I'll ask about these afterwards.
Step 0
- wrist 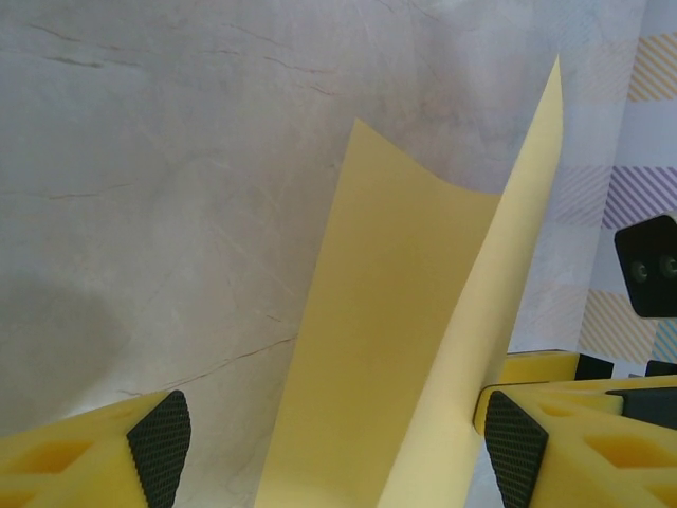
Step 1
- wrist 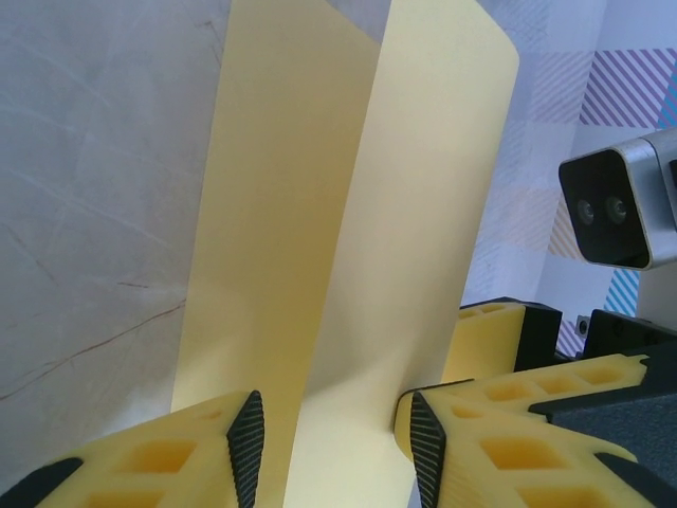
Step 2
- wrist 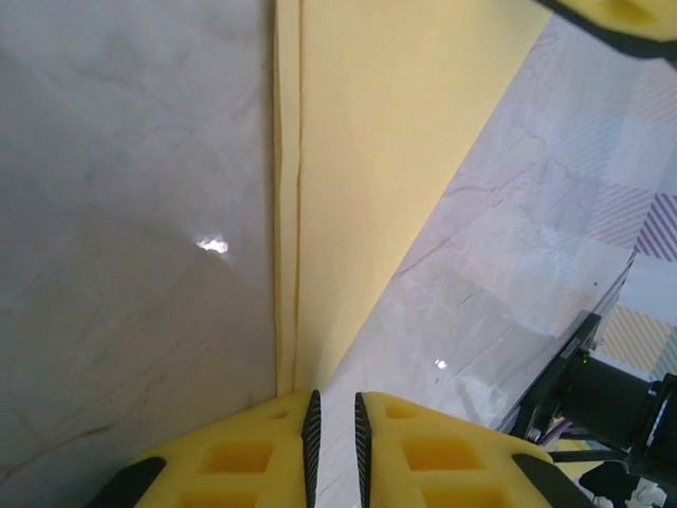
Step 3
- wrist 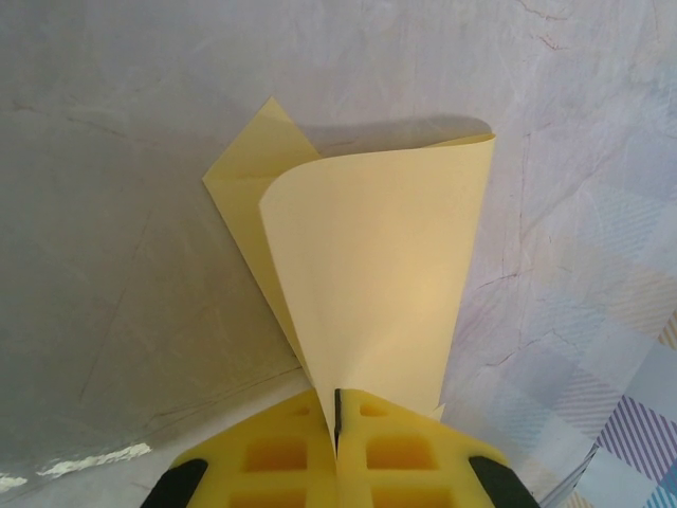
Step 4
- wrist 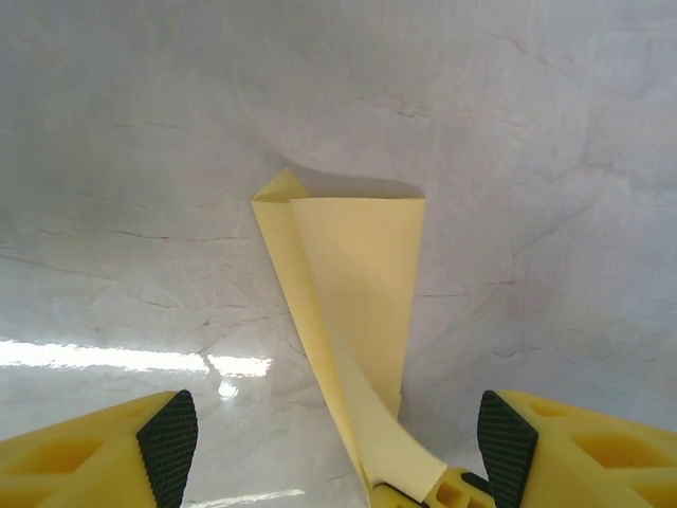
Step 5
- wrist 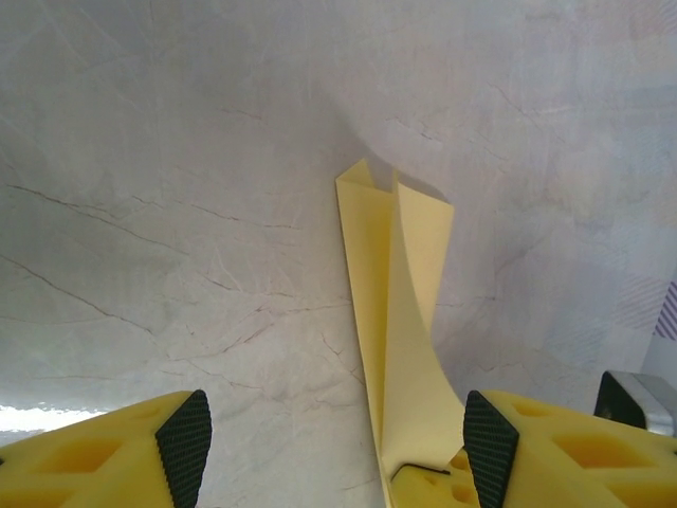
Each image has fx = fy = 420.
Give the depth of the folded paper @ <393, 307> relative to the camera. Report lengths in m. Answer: Approx. 0.192 meters.
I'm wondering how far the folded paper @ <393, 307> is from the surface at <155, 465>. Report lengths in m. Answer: Approx. 0.137 meters.
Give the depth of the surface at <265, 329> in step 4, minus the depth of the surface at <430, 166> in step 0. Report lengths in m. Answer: -0.030 meters.
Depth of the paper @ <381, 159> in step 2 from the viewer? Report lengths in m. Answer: Approx. 0.084 meters.
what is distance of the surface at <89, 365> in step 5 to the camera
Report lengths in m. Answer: Approx. 0.121 meters.
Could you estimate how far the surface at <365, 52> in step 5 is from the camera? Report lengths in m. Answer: Approx. 0.161 meters.
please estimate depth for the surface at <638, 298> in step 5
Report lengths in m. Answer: Approx. 0.493 meters.
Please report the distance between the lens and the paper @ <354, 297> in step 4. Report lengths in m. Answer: Approx. 0.172 meters.
